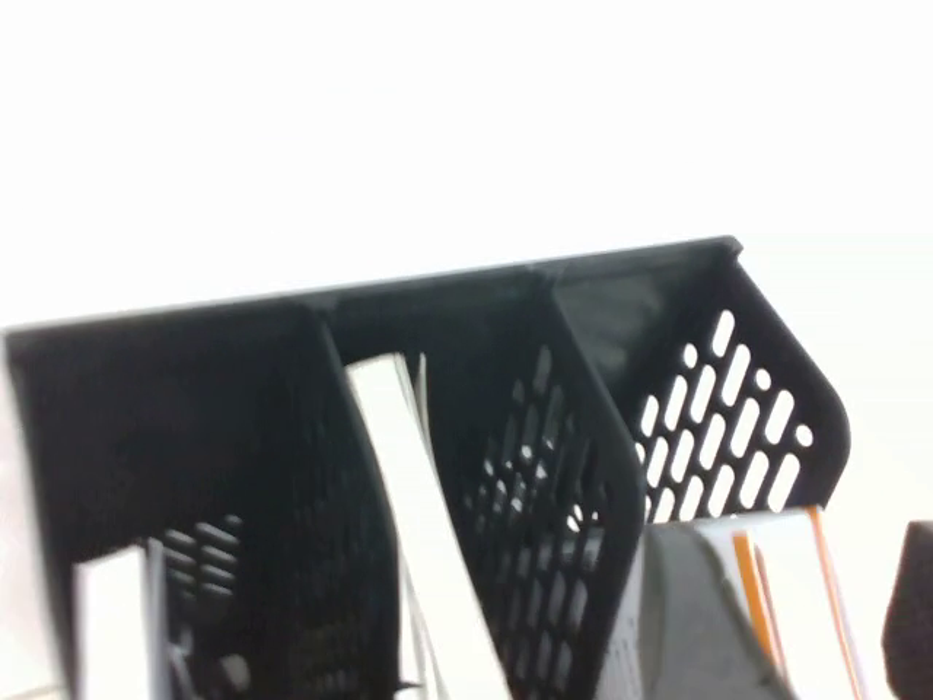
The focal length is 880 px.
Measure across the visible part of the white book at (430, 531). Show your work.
True size ≈ 1.5 cm
Opposite edges: (398, 541), (450, 525)
Size in the image = sqrt((450 - 398)^2 + (541 - 525)^2) = 54 px
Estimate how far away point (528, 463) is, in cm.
34.4
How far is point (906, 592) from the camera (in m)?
0.12
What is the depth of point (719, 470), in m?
0.37
